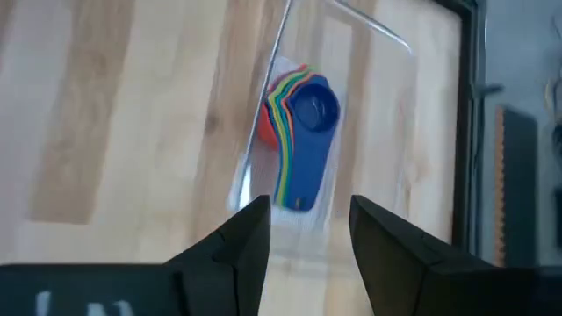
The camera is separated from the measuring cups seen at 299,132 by 26.0 centimetres.
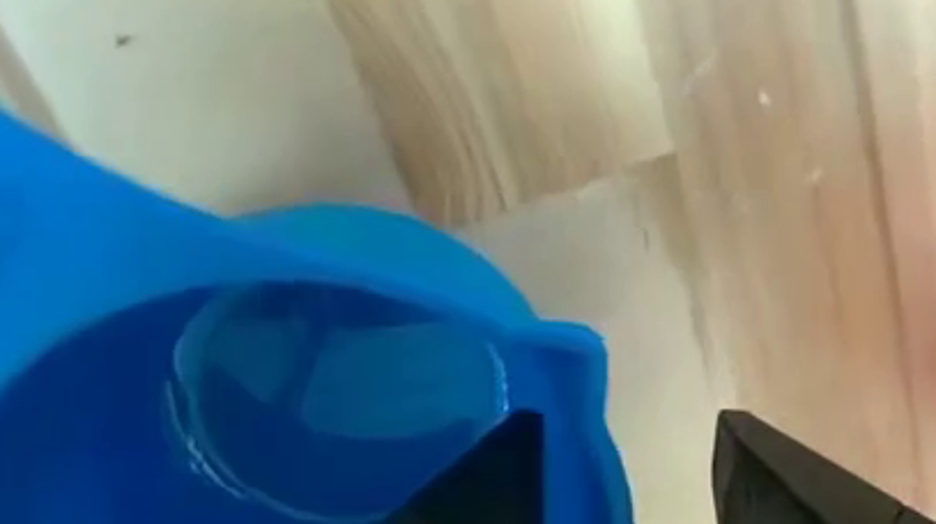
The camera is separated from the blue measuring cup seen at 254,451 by 12.2 centimetres.
